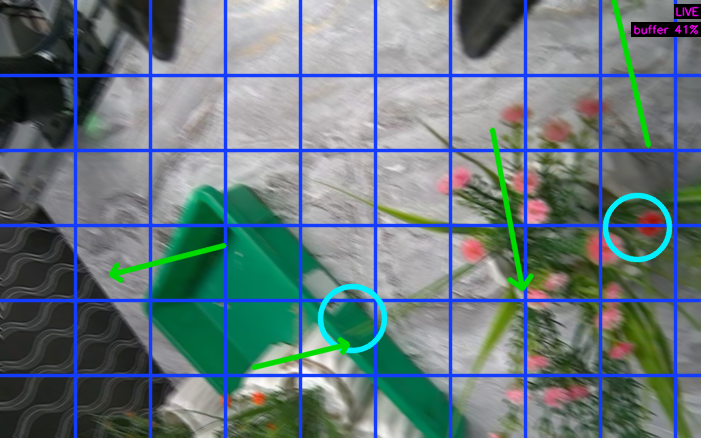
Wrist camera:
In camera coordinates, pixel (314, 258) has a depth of 42.3 centimetres.
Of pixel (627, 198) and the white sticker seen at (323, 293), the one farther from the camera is the white sticker seen at (323, 293).
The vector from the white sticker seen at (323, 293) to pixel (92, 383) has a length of 53.6 centimetres.
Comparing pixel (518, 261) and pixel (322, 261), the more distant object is pixel (322, 261).
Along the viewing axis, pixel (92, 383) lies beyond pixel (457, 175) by 46.1 centimetres.
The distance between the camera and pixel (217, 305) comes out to 53.5 centimetres.
